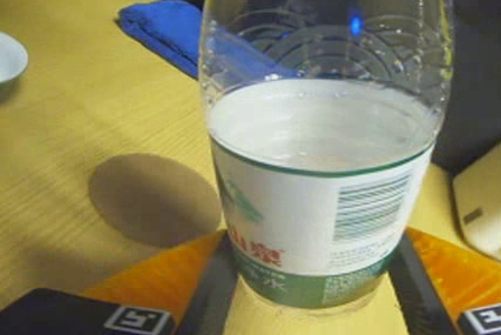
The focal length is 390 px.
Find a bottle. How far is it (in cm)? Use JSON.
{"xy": [327, 33], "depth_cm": 7.9}
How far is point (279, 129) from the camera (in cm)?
8.9
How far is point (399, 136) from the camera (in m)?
0.090
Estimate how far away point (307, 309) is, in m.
0.128
